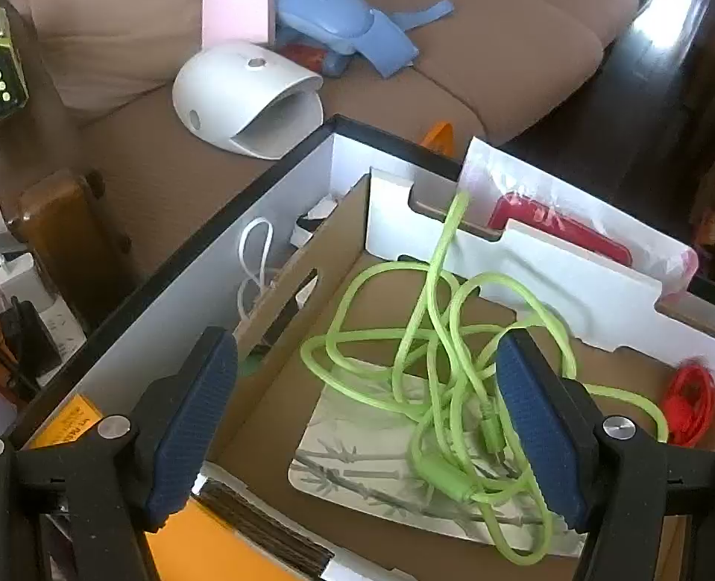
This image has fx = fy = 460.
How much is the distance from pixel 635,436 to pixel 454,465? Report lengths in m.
0.120
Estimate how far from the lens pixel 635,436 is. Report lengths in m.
0.072
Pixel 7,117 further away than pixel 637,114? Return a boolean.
false
